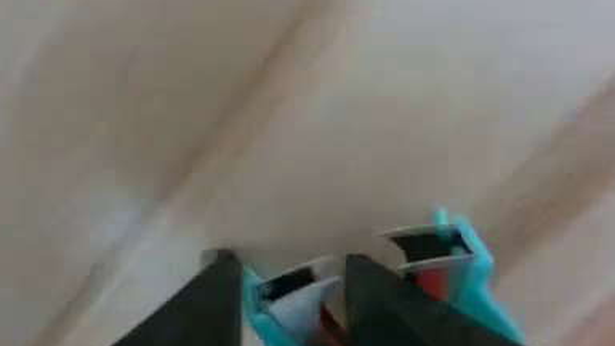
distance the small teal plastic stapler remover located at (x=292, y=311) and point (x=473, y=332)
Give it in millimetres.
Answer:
41 millimetres.
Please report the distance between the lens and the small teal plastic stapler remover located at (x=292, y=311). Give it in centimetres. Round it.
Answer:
10 centimetres.
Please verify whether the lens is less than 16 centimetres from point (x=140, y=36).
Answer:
Yes.
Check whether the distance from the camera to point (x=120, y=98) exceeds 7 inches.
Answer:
No.
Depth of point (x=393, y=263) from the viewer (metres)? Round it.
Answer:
0.12 metres.
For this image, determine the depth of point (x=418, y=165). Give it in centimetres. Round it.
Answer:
11 centimetres.
